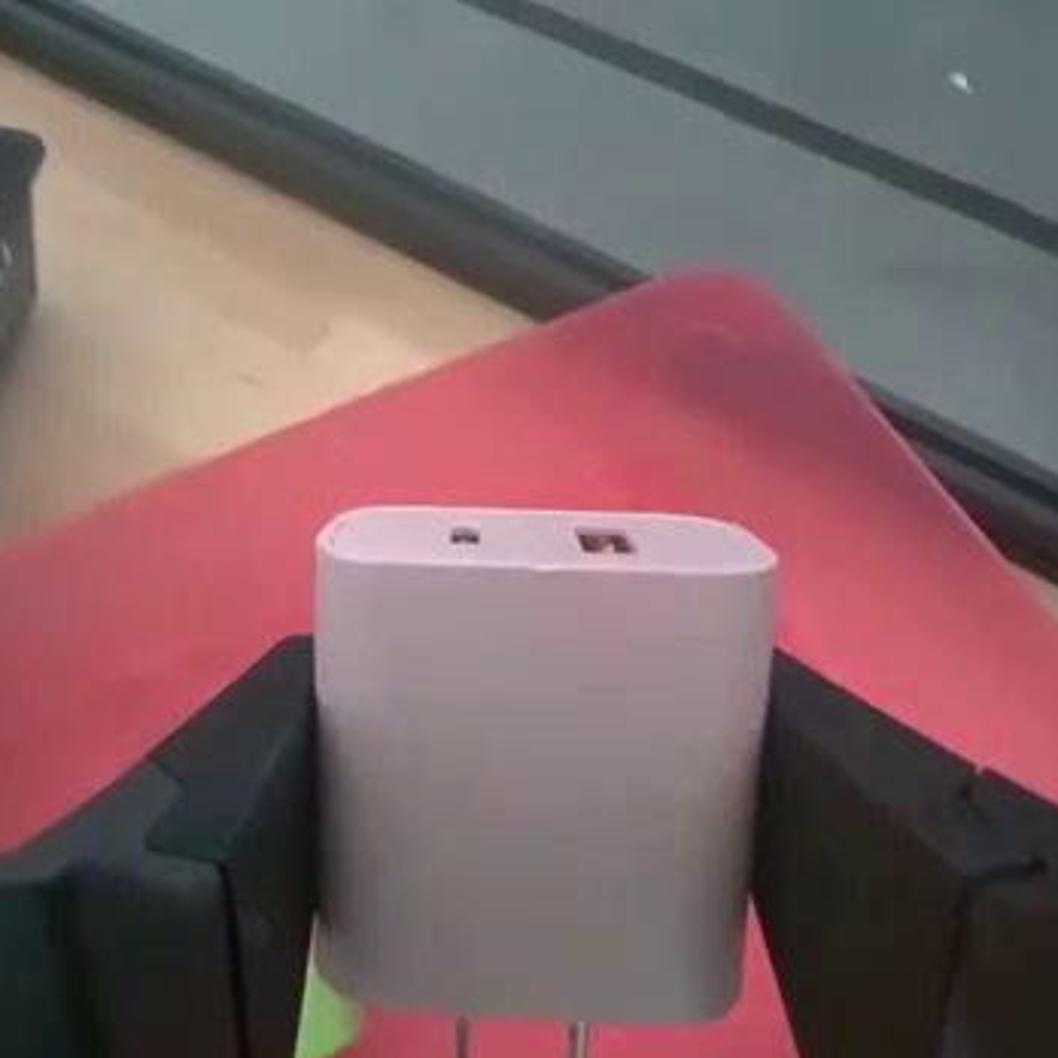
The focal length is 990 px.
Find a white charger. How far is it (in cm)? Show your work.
Position in the image: (542, 639)
Endpoints: (323, 785), (751, 797)
Apparent span = √((751 − 323)² + (797 − 785)²) = 428 px
Real span ≈ 3.8 cm
Depth = focal length × real span / apparent span = 990 × 3.8 / 428 = 8.8 cm
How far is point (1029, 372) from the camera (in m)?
1.149
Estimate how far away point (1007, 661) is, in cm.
20.8
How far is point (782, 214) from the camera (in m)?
1.248
